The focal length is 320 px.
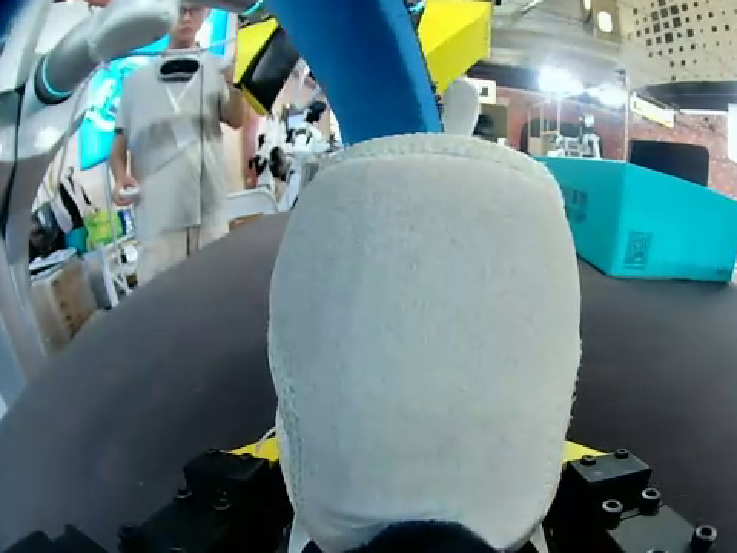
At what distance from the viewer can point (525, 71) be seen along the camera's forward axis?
15.803 feet

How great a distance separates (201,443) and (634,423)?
233 millimetres

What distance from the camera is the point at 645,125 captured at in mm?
3731

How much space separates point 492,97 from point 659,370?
6.629 metres

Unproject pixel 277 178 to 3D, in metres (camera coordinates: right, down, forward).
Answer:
(-1.211, -1.282, 3.993)

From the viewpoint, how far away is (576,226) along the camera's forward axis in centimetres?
38.6

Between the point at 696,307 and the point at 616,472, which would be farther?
the point at 696,307

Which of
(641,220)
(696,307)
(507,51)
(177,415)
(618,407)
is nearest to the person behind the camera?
(618,407)

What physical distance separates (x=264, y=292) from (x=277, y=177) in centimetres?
374.4

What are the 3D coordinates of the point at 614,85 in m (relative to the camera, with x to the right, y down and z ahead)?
(4.216, -3.789, 3.876)

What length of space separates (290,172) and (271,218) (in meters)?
2.626

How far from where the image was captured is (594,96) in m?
4.203

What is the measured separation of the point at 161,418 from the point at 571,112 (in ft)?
21.663

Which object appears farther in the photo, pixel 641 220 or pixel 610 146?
pixel 610 146

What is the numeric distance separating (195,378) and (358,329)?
0.198 metres

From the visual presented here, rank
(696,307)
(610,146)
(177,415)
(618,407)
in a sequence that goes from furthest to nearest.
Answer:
(610,146) → (696,307) → (177,415) → (618,407)

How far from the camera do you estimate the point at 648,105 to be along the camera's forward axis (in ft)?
11.711

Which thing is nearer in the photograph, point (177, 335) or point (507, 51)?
point (177, 335)

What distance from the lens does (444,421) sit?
0.146 ft

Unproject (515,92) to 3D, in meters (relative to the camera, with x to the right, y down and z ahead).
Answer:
(2.589, -3.633, 5.020)

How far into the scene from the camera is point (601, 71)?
155.58 inches

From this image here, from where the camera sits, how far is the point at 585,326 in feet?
0.703

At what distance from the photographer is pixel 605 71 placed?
153.08 inches
